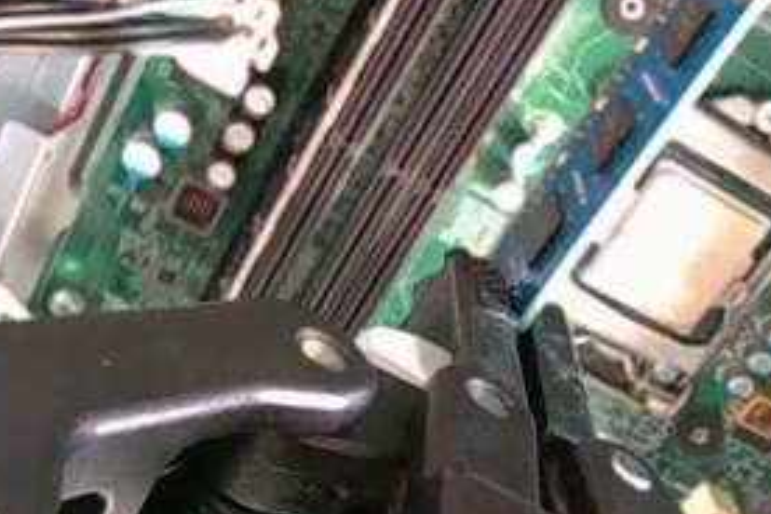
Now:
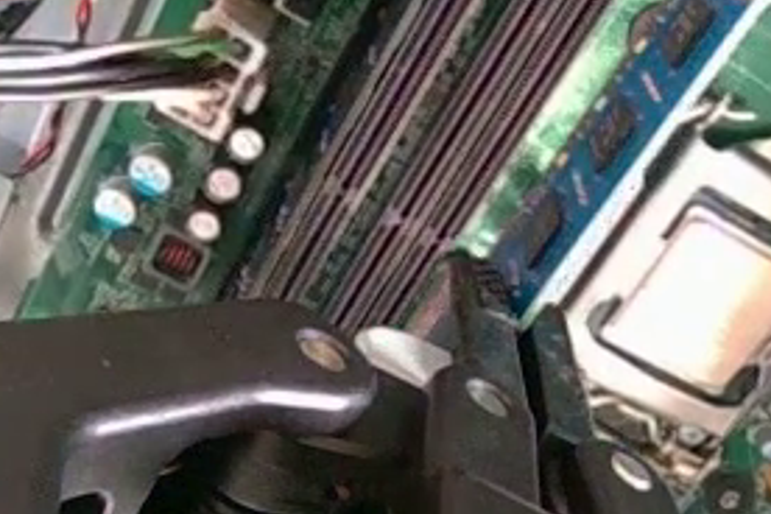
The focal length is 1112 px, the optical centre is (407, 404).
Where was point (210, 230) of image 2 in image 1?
[227, 179]
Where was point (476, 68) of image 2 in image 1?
[465, 32]
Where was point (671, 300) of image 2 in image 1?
[642, 244]
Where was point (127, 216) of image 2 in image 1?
[151, 167]
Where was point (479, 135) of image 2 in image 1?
[468, 92]
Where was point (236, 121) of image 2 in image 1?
[250, 79]
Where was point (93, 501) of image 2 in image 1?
on the gripper
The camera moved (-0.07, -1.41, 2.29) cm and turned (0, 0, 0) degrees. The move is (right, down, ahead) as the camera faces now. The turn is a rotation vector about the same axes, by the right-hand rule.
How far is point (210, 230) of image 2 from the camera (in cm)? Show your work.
In image 1: (227, 179)
Lens distortion: small
Corrected for the turn = (227, 179) rotated by (0, 0, 0) degrees = (227, 179)
Shift in y = 179 - 230 = -51 px
Pixels from centre = 179 - 404 = -225 px
Depth = (focal length · move down - pixels from centre · move ahead) / shift = (1112 · (-1.41) - (-225) · 2.29) / (-51) = (-1567.92 - (-515.25)) / (-51) = -1052.67 / (-51) = 20.6 cm
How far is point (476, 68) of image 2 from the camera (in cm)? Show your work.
In image 1: (465, 32)
Lens distortion: small
Corrected for the turn = (465, 32) rotated by (0, 0, 0) degrees = (465, 32)
Shift in y = 32 - 68 = -36 px
Pixels from centre = 32 - 404 = -372 px
Depth = (focal length · move down - pixels from centre · move ahead) / shift = (1112 · (-1.41) - (-372) · 2.29) / (-36) = (-1567.92 - (-851.88)) / (-36) = -716.04 / (-36) = 19.9 cm
